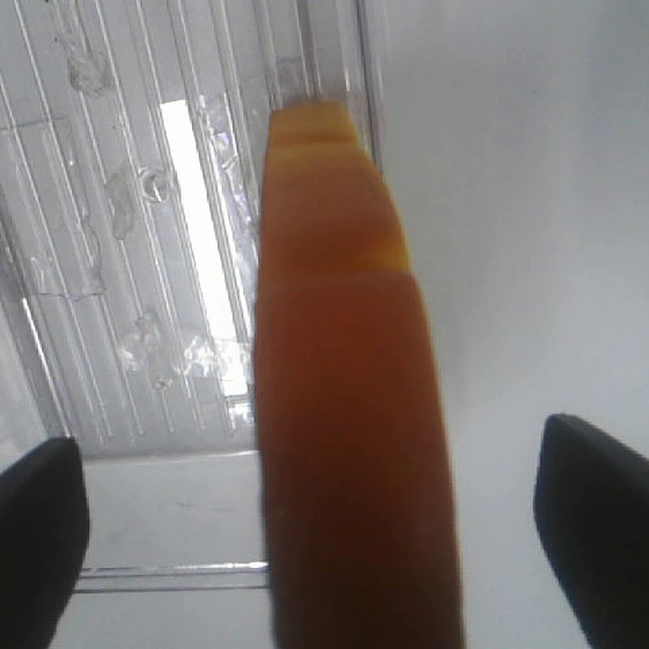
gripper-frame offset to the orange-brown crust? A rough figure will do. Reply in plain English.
The arm brings its fingertips to the orange-brown crust by translating the gripper 0 centimeters right, 4 centimeters up and 4 centimeters back.
